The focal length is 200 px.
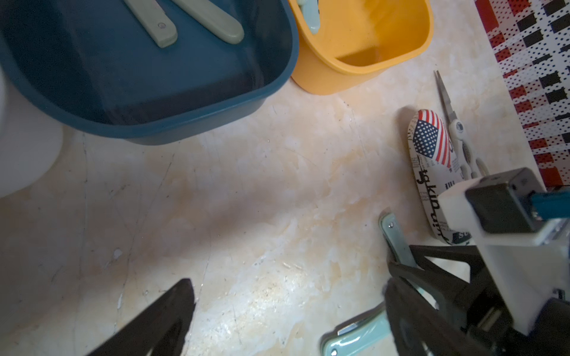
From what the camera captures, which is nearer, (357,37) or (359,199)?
(359,199)

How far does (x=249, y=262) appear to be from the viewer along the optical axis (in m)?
0.18

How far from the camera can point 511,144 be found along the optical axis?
352mm

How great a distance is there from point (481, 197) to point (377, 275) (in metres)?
0.14

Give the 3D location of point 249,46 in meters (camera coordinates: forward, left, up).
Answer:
(0.202, 0.039, 0.122)

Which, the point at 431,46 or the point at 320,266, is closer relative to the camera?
the point at 320,266

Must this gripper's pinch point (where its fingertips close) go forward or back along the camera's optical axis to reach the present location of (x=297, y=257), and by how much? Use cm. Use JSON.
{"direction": "forward", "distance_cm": 10.3}

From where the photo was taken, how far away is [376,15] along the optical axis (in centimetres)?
25.5

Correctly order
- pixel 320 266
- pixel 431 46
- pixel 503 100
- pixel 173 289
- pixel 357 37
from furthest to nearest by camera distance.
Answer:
pixel 503 100, pixel 431 46, pixel 357 37, pixel 320 266, pixel 173 289

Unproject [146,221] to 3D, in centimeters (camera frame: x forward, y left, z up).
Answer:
(16.0, 11.3, -3.4)

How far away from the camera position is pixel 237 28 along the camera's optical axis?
19.1cm

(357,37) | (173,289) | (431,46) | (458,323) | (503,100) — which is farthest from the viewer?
(503,100)

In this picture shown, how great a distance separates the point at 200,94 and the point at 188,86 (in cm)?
1.2

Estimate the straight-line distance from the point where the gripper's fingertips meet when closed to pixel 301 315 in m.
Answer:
0.12

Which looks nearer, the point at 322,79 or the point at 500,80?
the point at 322,79

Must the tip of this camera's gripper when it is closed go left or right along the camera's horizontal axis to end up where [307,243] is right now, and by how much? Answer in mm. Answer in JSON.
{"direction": "right", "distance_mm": 20}

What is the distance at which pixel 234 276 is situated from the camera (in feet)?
0.58

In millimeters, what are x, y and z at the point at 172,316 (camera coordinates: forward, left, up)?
(80, 46, -53)

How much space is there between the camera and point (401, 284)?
0.287 feet

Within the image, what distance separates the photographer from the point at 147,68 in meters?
0.17

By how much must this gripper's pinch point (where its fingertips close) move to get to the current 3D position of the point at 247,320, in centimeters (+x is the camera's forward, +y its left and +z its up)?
(8.1, 3.6, -6.9)

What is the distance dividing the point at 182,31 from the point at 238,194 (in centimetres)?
15.0

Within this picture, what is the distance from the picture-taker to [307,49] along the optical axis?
161 millimetres

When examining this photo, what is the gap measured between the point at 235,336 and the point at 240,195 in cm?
11.3

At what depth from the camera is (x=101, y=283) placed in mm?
146

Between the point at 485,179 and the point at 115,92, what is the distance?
0.928 feet

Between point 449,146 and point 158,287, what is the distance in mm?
335
